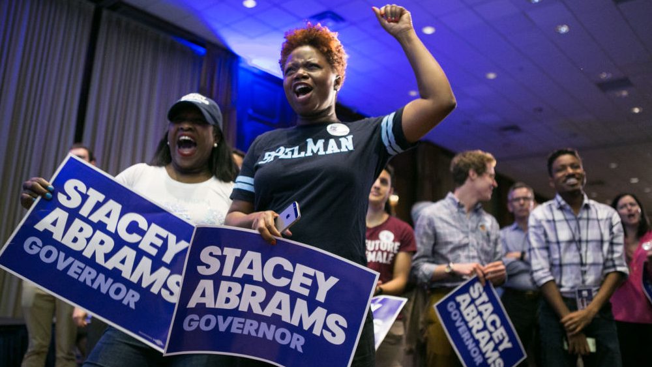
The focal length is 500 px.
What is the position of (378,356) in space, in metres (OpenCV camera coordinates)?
(0.27, 0.89, 2.57)

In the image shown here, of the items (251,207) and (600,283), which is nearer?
(251,207)

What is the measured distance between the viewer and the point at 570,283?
2572 millimetres

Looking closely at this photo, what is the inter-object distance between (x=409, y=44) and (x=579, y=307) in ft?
6.26

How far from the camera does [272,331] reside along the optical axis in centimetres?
119

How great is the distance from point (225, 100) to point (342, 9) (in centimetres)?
209

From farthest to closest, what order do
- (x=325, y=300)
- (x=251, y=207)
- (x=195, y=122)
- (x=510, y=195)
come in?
(x=510, y=195) → (x=195, y=122) → (x=251, y=207) → (x=325, y=300)

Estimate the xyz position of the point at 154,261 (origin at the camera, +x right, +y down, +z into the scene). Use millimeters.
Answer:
(-502, 229, 1454)

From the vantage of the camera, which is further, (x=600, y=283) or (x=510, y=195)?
(x=510, y=195)

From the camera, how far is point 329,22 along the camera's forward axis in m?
6.01

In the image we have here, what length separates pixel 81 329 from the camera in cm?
407

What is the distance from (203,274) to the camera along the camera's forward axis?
1.22 metres

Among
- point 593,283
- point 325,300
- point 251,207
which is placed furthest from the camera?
point 593,283

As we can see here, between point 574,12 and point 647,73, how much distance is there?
7.33 feet

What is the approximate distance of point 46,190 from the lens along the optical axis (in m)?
1.42

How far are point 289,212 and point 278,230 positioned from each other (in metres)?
0.09

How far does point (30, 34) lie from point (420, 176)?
7.31 m

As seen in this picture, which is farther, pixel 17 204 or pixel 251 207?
pixel 17 204

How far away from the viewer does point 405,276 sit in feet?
9.33

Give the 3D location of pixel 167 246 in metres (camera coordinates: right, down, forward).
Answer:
(-0.47, 0.19, 1.47)

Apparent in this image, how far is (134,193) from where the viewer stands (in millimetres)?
1489

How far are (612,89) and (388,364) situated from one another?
6716 millimetres

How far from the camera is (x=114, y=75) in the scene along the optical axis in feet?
19.9
